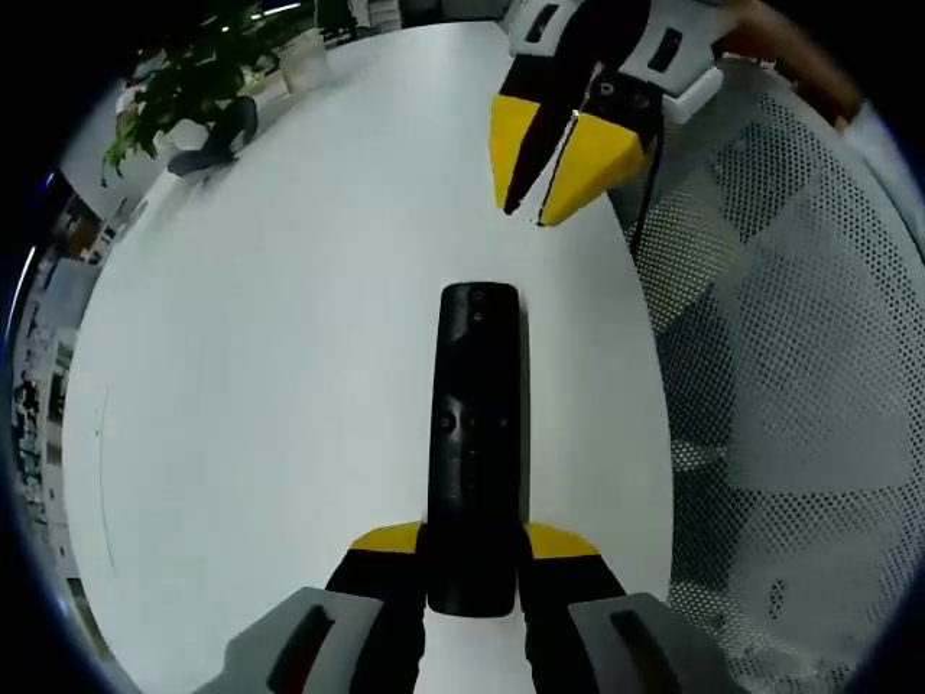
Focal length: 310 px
- required jaw opening for the black remote control at [473, 534]: 3.7 cm.
- depth reading for the black remote control at [473, 534]: 10.9 cm.
